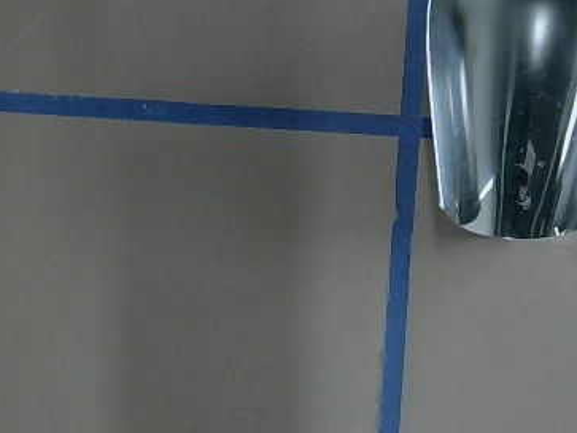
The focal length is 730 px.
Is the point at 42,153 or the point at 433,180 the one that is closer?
the point at 433,180

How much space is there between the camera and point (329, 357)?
1.162 ft

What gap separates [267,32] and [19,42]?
0.119m

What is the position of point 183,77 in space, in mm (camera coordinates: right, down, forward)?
(-50, -67, 356)

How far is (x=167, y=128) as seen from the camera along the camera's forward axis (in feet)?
1.176

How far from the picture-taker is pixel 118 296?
366mm

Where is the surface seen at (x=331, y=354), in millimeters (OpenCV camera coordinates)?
(21, 65, 354)

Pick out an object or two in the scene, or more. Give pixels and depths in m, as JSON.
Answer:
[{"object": "metal scoop", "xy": [542, 93], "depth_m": 0.305}]

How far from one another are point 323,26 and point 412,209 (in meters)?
0.097

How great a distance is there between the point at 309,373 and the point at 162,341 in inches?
2.82

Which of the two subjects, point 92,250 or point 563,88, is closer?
point 563,88

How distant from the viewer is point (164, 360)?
14.38 inches

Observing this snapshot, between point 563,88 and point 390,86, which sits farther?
point 390,86

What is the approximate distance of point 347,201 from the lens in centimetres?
34.9

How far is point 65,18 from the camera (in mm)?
362

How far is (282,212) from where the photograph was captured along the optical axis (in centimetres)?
35.3

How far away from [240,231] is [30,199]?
0.335 ft

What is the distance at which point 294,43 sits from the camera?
348mm
